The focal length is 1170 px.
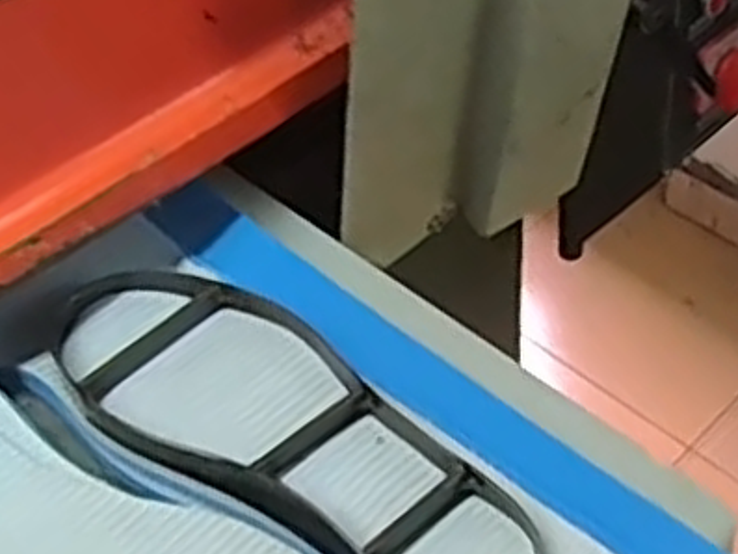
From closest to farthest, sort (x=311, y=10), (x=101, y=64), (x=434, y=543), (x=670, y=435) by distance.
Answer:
1. (x=434, y=543)
2. (x=101, y=64)
3. (x=311, y=10)
4. (x=670, y=435)

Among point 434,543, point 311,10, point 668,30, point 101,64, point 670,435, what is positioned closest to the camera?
point 434,543

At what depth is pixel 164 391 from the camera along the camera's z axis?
0.567 metres

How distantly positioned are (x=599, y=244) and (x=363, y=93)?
145.5cm

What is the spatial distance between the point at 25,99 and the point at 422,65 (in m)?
0.202

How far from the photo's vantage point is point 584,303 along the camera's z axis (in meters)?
1.972

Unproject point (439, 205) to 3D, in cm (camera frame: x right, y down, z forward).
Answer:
(4.5, -4.6, 74.5)

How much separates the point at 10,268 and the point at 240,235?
0.131 metres

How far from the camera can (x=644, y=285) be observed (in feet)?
6.478

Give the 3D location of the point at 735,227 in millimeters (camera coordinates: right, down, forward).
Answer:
(634, -84, 1971)

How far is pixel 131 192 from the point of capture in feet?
1.888

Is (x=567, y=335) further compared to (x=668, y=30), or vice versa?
(x=567, y=335)

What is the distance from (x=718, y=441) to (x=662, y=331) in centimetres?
22.7

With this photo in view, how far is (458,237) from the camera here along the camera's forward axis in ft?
2.807

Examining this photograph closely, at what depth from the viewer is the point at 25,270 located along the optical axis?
55.0 centimetres

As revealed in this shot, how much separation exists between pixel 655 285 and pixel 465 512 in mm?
1534

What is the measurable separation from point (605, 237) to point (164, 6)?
1.543 metres

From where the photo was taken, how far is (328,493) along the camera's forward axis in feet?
1.722

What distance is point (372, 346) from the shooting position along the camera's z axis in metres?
0.575

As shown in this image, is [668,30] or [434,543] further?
[668,30]

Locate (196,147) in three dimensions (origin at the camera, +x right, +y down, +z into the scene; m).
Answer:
(-0.086, -0.065, 0.593)

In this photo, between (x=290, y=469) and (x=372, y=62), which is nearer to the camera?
(x=290, y=469)

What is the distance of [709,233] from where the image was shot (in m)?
1.983
